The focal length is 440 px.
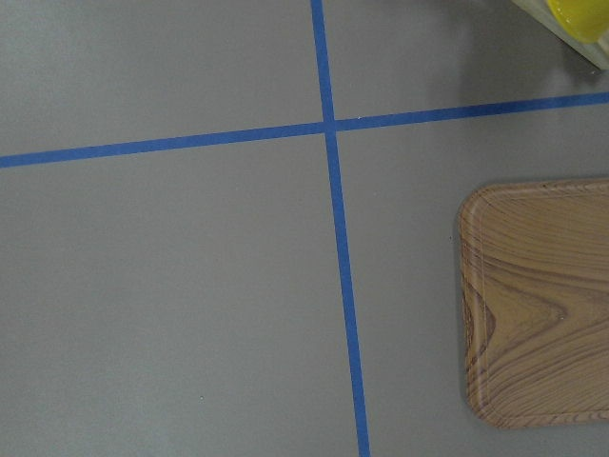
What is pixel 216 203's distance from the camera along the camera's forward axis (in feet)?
1.30

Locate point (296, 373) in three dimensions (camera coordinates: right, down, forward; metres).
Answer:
(-0.007, 0.131, 0.403)

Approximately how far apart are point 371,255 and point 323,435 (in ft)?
0.56

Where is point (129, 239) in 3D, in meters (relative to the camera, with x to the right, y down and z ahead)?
(-0.157, 0.008, 0.397)

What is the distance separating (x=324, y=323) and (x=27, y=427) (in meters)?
0.29

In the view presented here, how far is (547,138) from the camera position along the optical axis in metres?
0.40

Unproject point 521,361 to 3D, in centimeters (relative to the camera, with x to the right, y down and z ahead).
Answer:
(19.0, 11.4, 38.6)

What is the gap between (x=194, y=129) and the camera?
1.288 ft

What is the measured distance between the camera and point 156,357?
0.40 meters

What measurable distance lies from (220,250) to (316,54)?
0.19 metres

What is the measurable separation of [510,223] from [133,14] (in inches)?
14.83

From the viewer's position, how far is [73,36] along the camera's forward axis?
0.39 metres

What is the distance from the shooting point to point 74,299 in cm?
39.9

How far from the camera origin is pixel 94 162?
1.292 feet

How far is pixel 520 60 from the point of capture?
39.2cm

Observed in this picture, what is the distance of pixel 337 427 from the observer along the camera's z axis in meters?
0.41

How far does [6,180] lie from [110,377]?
20.1 cm

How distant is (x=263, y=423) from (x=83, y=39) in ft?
1.25
